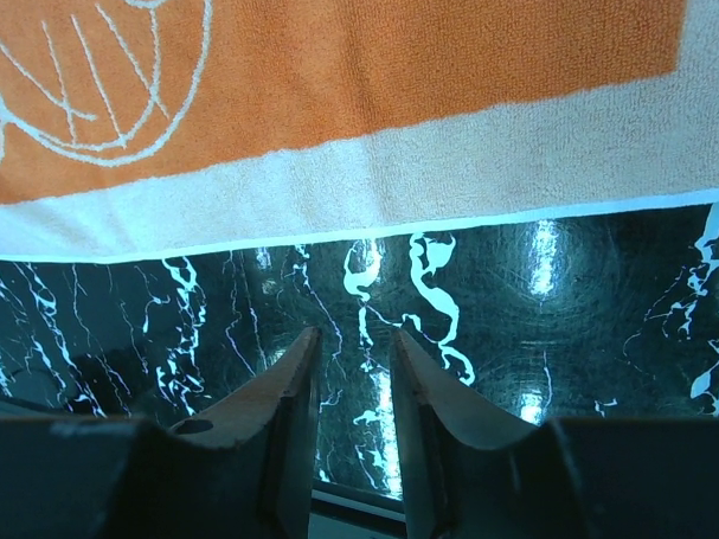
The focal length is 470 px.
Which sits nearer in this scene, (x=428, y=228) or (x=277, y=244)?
(x=428, y=228)

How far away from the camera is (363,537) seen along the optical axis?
36.5 centimetres

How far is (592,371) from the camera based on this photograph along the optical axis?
9.15 inches

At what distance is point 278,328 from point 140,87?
6.22 inches

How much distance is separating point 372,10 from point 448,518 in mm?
190

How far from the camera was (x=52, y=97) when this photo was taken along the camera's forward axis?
270 mm

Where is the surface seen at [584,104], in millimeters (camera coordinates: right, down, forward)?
(86, -63, 178)

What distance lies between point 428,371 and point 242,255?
19.9 cm

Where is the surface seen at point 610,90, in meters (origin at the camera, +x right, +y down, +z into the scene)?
(0.094, -0.067, 0.173)

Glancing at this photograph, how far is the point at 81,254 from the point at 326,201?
203 millimetres

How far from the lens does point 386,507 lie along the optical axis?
0.344 metres

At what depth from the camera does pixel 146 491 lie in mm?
35

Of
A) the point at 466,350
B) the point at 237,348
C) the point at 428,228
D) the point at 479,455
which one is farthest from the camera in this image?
the point at 237,348

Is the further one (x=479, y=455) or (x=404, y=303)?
(x=404, y=303)

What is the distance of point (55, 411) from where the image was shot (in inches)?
18.10

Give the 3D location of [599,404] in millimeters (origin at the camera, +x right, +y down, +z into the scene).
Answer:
(126, 71, 239)

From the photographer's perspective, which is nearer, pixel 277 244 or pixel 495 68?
pixel 495 68

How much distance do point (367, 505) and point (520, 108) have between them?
0.301 m

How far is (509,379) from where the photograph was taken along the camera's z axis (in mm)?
252

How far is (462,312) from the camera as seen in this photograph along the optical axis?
244 mm

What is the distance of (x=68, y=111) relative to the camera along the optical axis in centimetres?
27.1

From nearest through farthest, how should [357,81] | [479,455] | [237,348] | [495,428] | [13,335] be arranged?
[479,455]
[495,428]
[357,81]
[237,348]
[13,335]
